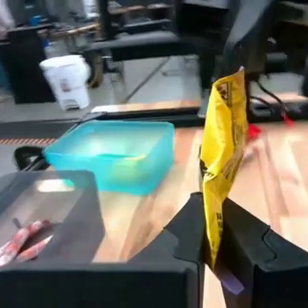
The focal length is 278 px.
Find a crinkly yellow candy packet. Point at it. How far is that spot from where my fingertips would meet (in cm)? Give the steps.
Where the fingertips would meet: pixel (209, 205), depth ≈ 11.0 cm
Crinkly yellow candy packet: pixel (220, 146), depth ≈ 7.6 cm
Forward = object depth − fingertip depth = 7.6 − 11.0 = -3.4 cm
Right of the fingertips ≈ 0.0 cm
Down from the fingertips ≈ -2.2 cm
Distance = √(forward² + right² + down²) = √((-3.4)² + 0.0² + (-2.2)²) = 4.0 cm
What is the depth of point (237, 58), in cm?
11.8
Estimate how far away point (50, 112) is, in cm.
351.7
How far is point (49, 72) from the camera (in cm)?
323.9
